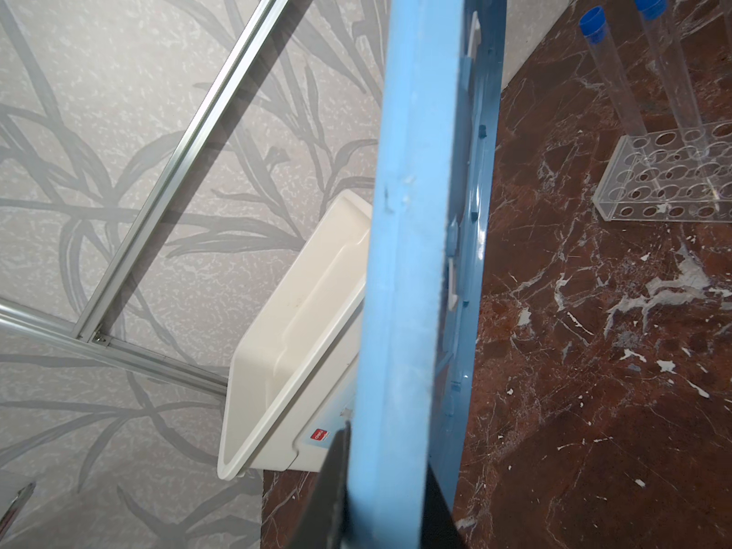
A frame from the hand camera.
How far does the surface at <388, 141> lie from the point of view of this shot?
6 cm
distance from camera to the surface at <515, 93>?
55 cm
Depth reading at the surface at <229, 142>?
57 cm
Range to the surface at <280, 163>?
60 cm
distance camera the surface at <520, 166>
45 cm
